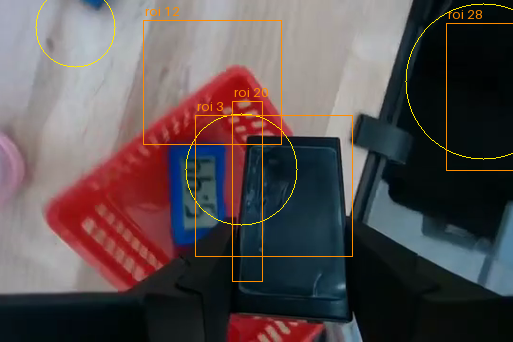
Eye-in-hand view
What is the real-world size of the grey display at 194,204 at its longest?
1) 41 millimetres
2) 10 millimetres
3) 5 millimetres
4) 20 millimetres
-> 1)
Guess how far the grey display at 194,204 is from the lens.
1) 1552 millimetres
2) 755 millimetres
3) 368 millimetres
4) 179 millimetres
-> 4)
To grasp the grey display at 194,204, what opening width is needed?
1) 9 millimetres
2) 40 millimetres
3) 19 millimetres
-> 3)
